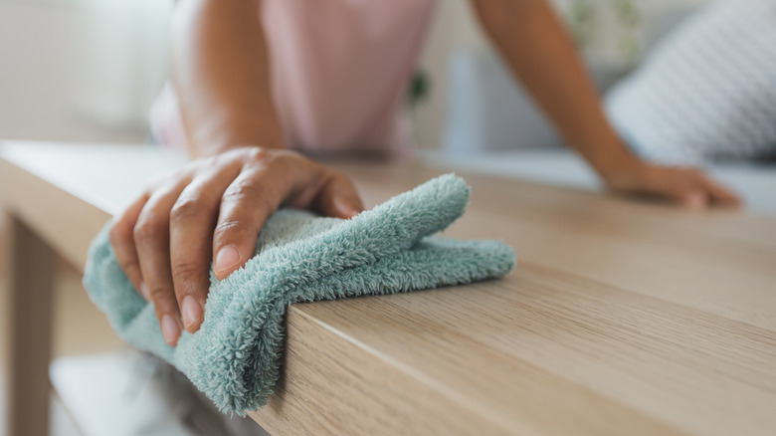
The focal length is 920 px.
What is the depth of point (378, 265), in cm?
48.7
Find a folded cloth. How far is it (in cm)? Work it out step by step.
Pixel: (295, 279)
Edge pixels: (128, 341), (501, 243)
Size in the image = sqrt((501 - 128)^2 + (341 - 243)^2) = 386 px
Physical size ≈ 20.0 cm
Depth = focal length * physical size / size in the image = 920 * 20.0 / 386 = 47.7 cm
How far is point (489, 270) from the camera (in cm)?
52.7
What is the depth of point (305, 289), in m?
0.460
